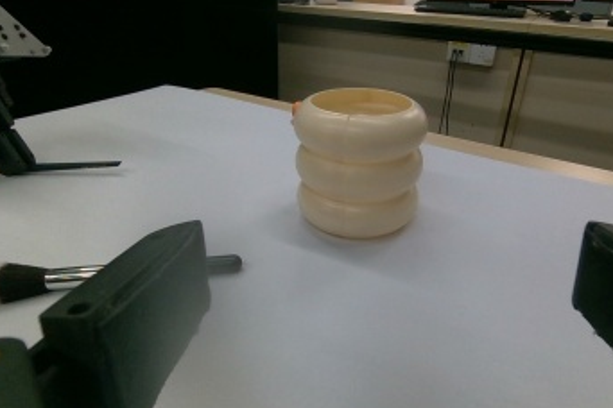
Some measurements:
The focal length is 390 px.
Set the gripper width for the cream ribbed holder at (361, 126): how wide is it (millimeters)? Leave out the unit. 96
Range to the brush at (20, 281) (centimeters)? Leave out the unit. 24
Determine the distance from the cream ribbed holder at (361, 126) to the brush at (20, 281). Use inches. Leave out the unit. 9
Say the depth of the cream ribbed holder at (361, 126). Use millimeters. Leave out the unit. 261
